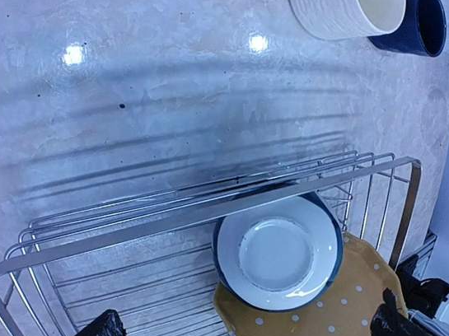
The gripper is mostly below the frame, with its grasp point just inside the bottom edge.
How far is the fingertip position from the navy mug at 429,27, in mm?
408 mm
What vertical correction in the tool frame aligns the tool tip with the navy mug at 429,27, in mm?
up: 143 mm
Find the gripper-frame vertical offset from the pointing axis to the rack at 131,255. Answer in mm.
down: 102 mm
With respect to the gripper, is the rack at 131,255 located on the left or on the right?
left
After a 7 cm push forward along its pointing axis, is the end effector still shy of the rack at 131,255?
yes
